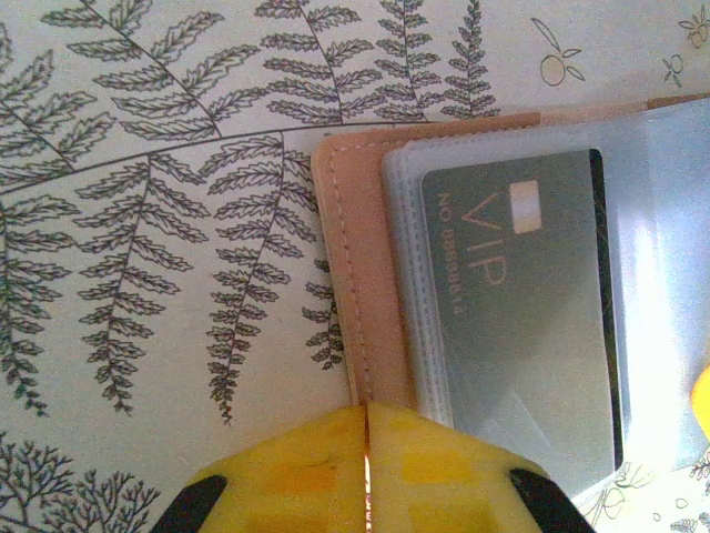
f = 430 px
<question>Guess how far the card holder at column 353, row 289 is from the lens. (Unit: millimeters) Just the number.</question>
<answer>88</answer>
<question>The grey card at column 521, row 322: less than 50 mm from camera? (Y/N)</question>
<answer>N.</answer>
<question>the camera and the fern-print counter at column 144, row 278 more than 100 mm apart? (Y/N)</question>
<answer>N.</answer>
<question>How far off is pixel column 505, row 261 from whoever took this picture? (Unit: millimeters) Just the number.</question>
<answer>92</answer>
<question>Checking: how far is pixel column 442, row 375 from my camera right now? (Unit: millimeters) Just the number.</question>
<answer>90</answer>
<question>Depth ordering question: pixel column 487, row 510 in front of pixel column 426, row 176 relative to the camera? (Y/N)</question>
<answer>Y.</answer>
